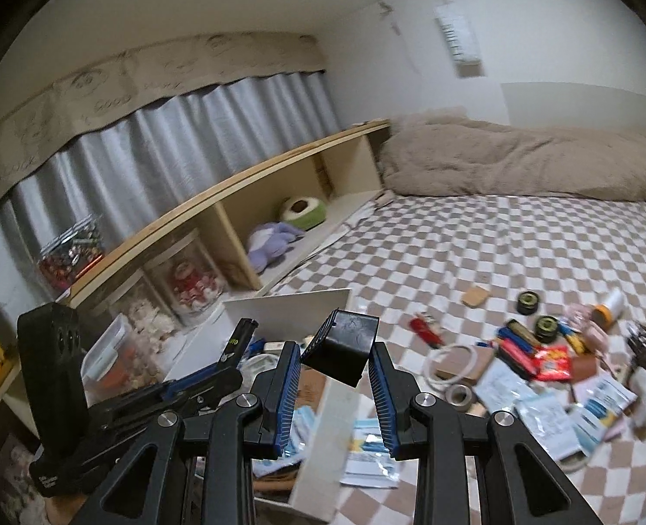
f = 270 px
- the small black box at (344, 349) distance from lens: 104 mm
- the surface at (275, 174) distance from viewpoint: 998 mm
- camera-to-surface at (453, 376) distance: 314 mm
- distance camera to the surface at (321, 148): 822 mm
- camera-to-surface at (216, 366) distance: 184 mm
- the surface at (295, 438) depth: 255 mm
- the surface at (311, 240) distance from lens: 847 mm
